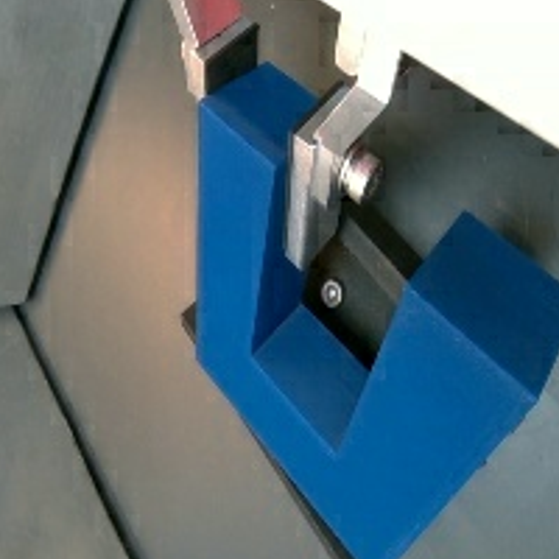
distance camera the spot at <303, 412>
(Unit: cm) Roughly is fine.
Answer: 15 cm
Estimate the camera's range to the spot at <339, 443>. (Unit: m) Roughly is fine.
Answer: 0.15 m
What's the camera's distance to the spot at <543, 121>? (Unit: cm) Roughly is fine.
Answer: 7 cm
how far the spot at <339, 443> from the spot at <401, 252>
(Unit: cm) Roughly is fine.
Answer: 6 cm
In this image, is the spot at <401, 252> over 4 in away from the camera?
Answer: Yes
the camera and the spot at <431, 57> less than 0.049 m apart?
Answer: No
